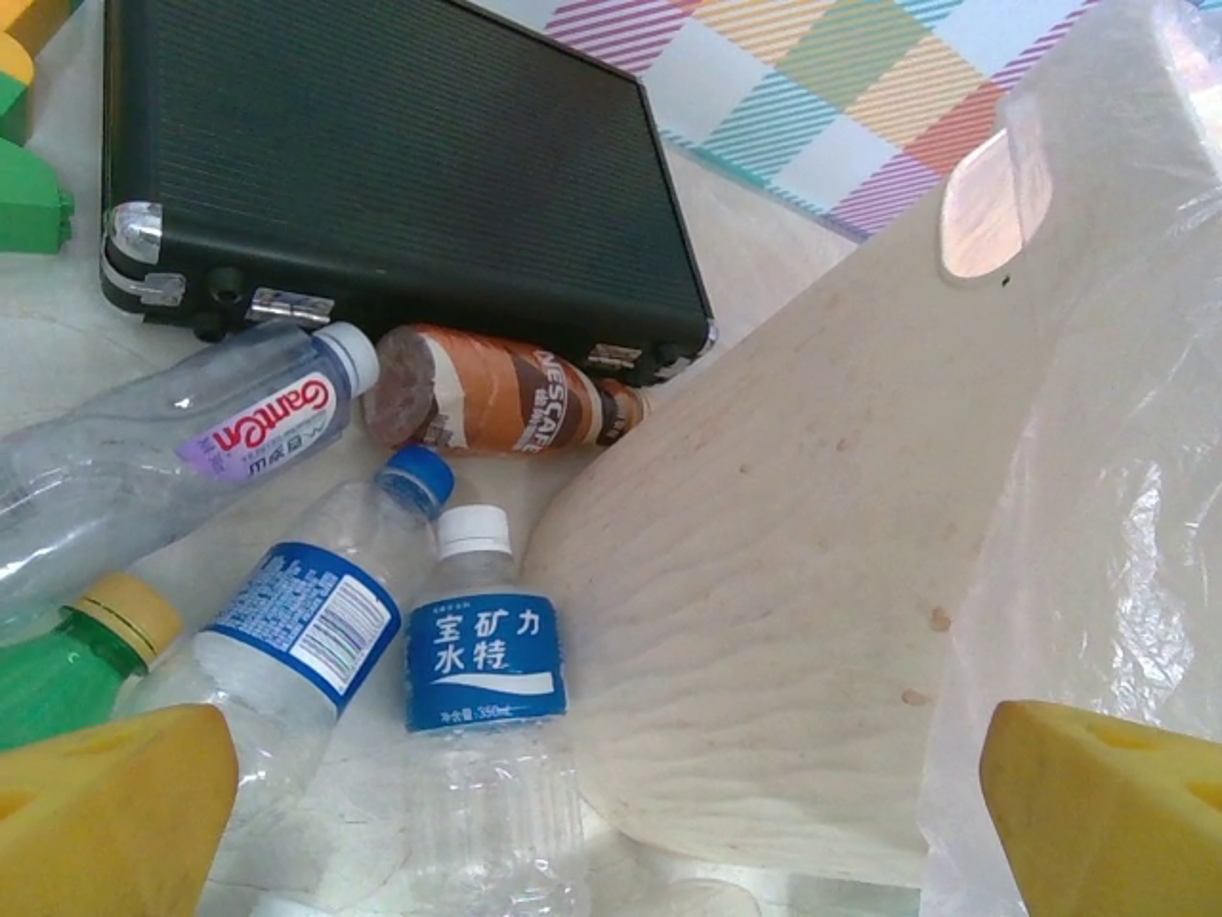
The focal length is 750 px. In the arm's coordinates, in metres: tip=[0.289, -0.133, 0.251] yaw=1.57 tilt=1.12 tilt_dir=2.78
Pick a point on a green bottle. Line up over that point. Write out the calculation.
Green bottle: at (62, 679)
Going straight down, the gripper lands at: (250, 836)
Gap right in the image: about -0.056 m
Gap up in the image: about 0.039 m
Image right, in the arm's axes = (cos(yaw), sin(yaw)) = (cos(1.57), sin(1.57)) = (0.001, 1.000)
Image up, in the arm's axes = (-sin(yaw), cos(yaw)) = (-1.000, 0.001)
Move = gap right * image right + gap up * image up = -0.056 * (0.001, 1.000) + 0.039 * (-1.000, 0.001) = (-0.039, -0.056) m
Target = tip + move = (0.289, -0.133) + (-0.039, -0.056) = (0.250, -0.189) m
Length of the move = sqrt((-0.039)^2 + (-0.056)^2) = 0.068 m
Lined up to begin with (within 0.02 m)? 0.068 >= 0.02, so no
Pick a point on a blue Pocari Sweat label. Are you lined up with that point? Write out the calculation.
Blue Pocari Sweat label: at (312, 610)
Going straight down, the gripper lands at: (250, 836)
Gap right in the image: about 0.005 m
Gap up in the image: about 0.068 m
Image right, in the arm's axes = (cos(yaw), sin(yaw)) = (cos(1.57), sin(1.57)) = (0.001, 1.000)
Image up, in the arm's axes = (-sin(yaw), cos(yaw)) = (-1.000, 0.001)
Move = gap right * image right + gap up * image up = 0.005 * (0.001, 1.000) + 0.068 * (-1.000, 0.001) = (-0.068, 0.005) m
Target = tip + move = (0.289, -0.133) + (-0.068, 0.005) = (0.221, -0.128) m
Length of the move = sqrt((-0.068)^2 + 0.005^2) = 0.068 m
Lined up (within 0.02 m)? 0.068 >= 0.02, so no
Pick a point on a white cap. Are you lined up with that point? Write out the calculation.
White cap: at (346, 339)
Going straight down, the gripper lands at: (250, 836)
Gap right in the image: about -0.001 m
Gap up in the image: about 0.188 m
Image right, in the arm's axes = (cos(yaw), sin(yaw)) = (cos(1.57), sin(1.57)) = (0.001, 1.000)
Image up, in the arm's axes = (-sin(yaw), cos(yaw)) = (-1.000, 0.001)
Move = gap right * image right + gap up * image up = -0.001 * (0.001, 1.000) + 0.188 * (-1.000, 0.001) = (-0.188, -0.001) m
Target = tip + move = (0.289, -0.133) + (-0.188, -0.001) = (0.101, -0.134) m
Length of the move = sqrt((-0.188)^2 + (-0.001)^2) = 0.188 m
Lined up (within 0.02 m)? 0.188 >= 0.02, so no
